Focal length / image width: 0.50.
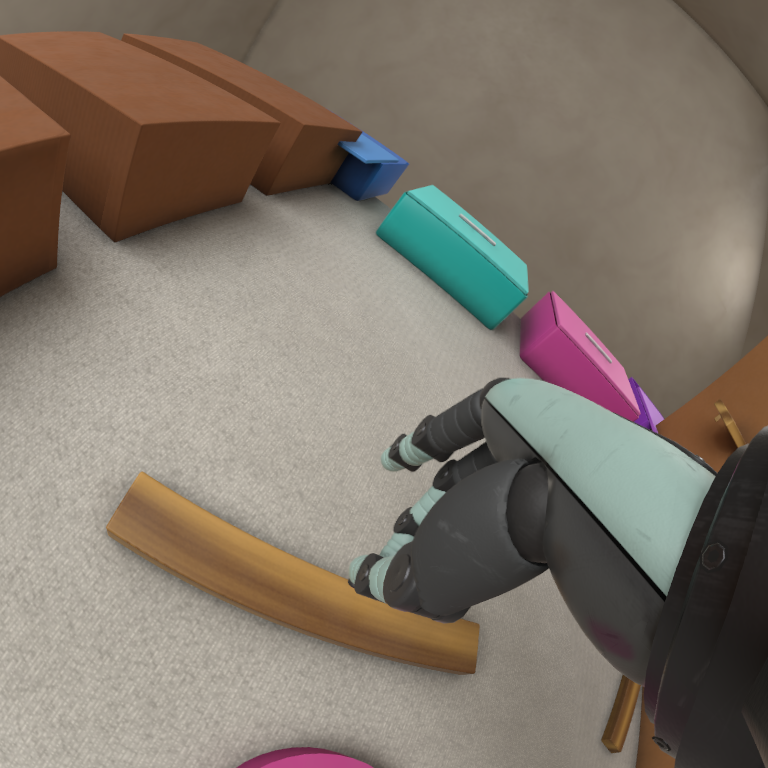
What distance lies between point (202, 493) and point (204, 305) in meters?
0.183

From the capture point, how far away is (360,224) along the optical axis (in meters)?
0.642

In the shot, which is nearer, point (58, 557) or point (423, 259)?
point (58, 557)

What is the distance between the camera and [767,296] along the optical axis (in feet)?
5.495

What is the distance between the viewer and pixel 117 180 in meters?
0.257

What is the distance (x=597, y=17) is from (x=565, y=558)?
279.5 centimetres

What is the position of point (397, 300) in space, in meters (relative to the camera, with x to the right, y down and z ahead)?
(0.020, -0.121, 0.541)

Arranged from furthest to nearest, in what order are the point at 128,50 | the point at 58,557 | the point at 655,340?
the point at 655,340
the point at 128,50
the point at 58,557

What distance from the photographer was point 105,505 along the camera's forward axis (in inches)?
7.23

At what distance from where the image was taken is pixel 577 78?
1.535 meters

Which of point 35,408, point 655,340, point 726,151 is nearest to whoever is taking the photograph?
point 35,408

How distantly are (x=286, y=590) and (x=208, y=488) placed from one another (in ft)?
0.285

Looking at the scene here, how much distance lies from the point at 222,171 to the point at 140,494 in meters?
0.372

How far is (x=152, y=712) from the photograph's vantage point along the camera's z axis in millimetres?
125

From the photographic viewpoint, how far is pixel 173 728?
0.125 metres

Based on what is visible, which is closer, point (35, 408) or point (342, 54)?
point (35, 408)

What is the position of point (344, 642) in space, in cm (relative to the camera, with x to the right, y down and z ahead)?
(-2.5, 16.5, 20.3)

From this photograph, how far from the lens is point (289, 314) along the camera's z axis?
389mm

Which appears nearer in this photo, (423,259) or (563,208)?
(423,259)

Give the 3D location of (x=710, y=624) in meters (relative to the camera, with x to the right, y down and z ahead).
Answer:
(0.036, 0.027, 0.025)

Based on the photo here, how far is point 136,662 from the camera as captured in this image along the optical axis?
0.458 feet

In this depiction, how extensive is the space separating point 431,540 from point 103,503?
0.214 meters

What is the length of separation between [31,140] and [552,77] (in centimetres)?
252.7
